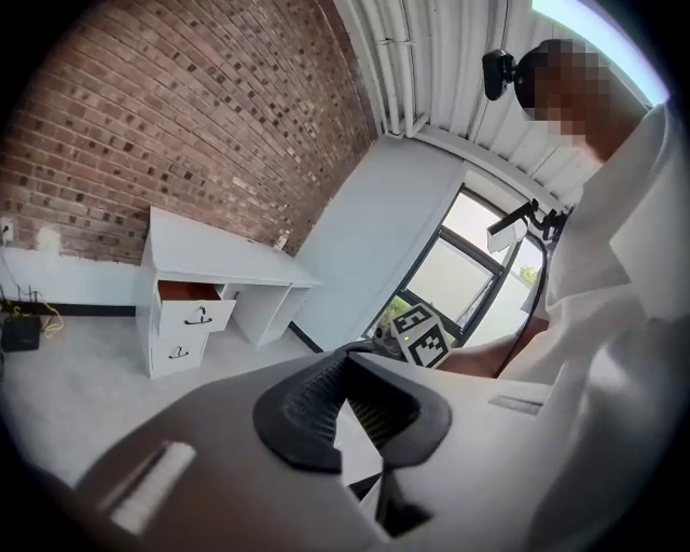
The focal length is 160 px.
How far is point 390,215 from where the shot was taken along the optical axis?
1609 mm

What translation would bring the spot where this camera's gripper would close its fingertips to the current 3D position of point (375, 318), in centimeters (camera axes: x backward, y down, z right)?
(-171.5, 47.6, 33.7)

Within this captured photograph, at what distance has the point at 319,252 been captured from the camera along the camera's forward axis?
182.3 centimetres

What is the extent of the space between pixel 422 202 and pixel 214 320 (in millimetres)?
1906

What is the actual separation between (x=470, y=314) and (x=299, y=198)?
222.5cm

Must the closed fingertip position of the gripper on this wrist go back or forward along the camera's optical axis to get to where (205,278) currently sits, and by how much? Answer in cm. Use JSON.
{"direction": "forward", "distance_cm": 42.9}

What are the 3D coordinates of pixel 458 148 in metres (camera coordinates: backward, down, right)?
(-1.310, -1.372, 1.239)

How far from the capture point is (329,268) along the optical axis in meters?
1.762

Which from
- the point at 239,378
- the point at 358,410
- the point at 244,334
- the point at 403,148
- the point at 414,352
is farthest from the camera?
the point at 403,148

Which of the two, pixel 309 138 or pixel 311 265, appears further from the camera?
pixel 311 265

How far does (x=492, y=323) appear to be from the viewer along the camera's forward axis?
55.43 inches

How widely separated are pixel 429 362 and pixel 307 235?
1.889 metres

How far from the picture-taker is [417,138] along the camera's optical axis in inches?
60.51

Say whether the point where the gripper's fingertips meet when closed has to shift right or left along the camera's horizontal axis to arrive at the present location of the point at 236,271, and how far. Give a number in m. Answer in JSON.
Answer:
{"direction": "left", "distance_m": 0.520}

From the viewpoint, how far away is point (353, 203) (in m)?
1.756

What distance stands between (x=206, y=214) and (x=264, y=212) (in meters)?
0.477

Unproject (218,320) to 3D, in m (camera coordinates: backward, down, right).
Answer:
(-0.603, 0.214, -0.569)

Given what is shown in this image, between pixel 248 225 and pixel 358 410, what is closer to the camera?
pixel 358 410

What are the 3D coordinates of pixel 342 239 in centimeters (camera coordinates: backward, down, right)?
(-175.0, -36.1, -3.8)

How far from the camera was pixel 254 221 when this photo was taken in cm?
121.3

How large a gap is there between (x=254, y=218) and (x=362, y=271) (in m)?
1.108

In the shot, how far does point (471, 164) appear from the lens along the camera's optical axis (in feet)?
4.483

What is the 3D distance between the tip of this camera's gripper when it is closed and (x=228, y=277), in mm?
724

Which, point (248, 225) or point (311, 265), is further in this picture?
point (311, 265)

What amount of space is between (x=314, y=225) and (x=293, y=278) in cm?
97.9

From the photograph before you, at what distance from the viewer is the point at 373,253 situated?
162.9cm

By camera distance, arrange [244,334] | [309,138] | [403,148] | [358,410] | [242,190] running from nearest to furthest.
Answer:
[358,410], [242,190], [309,138], [244,334], [403,148]
